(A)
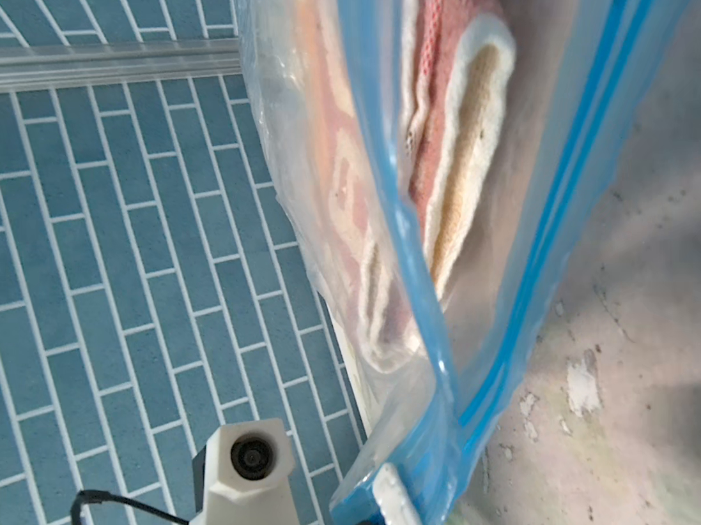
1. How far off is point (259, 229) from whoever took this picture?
69.1 cm
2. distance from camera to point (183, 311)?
65.2 cm
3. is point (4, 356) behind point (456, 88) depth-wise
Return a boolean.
true
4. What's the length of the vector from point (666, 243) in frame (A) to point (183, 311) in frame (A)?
64.2 cm
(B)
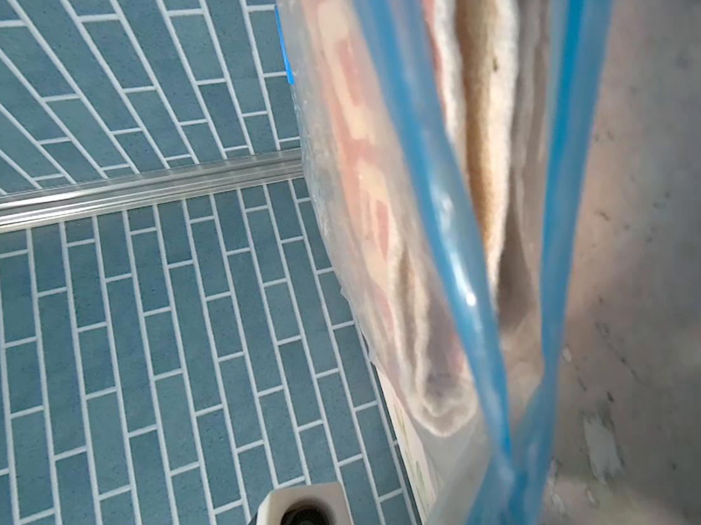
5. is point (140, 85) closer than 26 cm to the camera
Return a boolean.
false
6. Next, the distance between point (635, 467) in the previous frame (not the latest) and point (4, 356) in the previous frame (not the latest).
70.6 cm
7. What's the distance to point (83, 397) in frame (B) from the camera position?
66.0 cm
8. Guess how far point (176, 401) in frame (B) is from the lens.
65.2 cm
